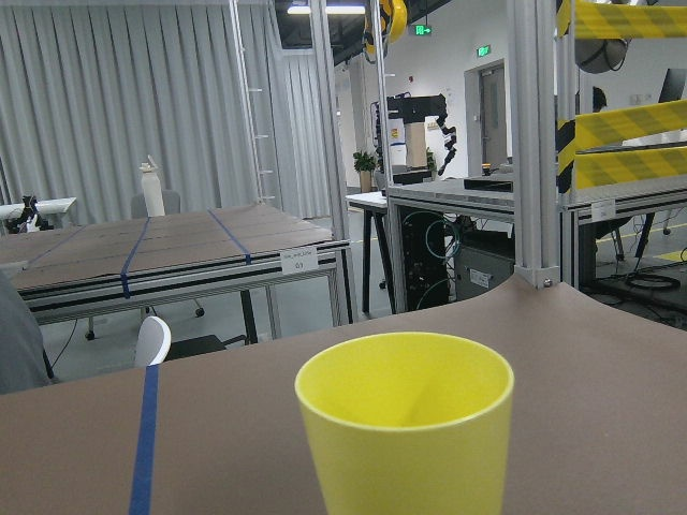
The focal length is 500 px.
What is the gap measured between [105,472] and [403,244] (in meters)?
2.248

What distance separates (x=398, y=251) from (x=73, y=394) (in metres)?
2.116

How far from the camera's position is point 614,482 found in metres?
0.242

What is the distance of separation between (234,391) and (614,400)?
26.1cm

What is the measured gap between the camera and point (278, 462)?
28.6cm

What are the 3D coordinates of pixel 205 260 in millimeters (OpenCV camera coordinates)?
(-287, 1, 1036)

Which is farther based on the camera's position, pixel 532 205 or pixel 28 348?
pixel 28 348

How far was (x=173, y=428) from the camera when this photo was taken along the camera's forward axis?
333 mm

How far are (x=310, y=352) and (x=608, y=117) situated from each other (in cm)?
124.5

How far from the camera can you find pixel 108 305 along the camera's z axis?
3.200ft

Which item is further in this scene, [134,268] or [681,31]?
[681,31]

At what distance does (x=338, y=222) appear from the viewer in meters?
1.106

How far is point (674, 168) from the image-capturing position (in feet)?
4.705

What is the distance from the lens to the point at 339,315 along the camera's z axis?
1.146 meters

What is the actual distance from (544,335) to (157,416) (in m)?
0.312

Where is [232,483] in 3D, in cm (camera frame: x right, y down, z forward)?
(-6.1, 12.2, 27.2)

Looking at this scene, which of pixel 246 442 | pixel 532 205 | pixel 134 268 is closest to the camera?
pixel 246 442

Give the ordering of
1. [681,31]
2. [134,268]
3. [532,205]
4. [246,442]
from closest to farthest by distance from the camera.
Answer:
[246,442] < [532,205] < [134,268] < [681,31]

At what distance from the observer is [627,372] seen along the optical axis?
1.134 ft

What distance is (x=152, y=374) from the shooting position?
1.366 ft

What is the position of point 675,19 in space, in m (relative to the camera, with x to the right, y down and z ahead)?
(0.906, -0.655, 1.347)

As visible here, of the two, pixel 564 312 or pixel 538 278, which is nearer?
pixel 564 312

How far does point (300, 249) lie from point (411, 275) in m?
1.542
